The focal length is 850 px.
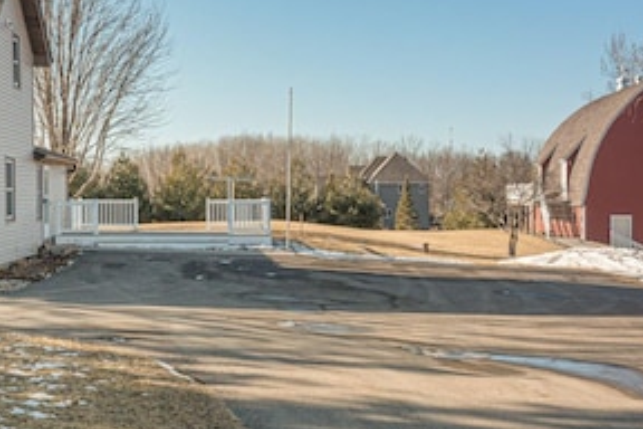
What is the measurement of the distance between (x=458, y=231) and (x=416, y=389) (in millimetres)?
39025

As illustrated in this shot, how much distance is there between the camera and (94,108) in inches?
1328

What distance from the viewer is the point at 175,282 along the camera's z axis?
17421mm

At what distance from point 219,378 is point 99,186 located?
28.3 meters

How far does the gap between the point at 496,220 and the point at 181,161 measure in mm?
15648

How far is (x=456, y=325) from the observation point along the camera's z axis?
13.5 meters

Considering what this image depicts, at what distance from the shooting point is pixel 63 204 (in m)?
25.1

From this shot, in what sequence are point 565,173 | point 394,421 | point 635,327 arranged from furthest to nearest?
point 565,173, point 635,327, point 394,421

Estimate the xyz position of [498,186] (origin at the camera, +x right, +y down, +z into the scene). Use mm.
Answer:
(8240, -1324, 41481)

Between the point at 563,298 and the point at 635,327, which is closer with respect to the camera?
the point at 635,327

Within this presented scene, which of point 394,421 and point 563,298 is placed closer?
point 394,421

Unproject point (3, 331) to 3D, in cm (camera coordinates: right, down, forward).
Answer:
(-398, 147, 1031)

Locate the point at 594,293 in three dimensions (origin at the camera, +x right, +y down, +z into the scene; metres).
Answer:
(5.65, 1.66, 18.66)

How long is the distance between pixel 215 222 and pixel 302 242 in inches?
150

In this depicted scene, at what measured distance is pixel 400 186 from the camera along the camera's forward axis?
6109 centimetres

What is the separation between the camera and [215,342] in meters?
10.5

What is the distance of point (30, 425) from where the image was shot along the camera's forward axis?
5.97 meters

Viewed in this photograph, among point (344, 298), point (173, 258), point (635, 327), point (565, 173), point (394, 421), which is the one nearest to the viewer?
point (394, 421)

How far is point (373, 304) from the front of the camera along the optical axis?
15.8 meters

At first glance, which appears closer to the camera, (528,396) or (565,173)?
(528,396)

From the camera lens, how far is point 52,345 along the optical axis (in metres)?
9.42

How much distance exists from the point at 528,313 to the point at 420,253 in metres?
18.0

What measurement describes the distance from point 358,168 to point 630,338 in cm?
5989
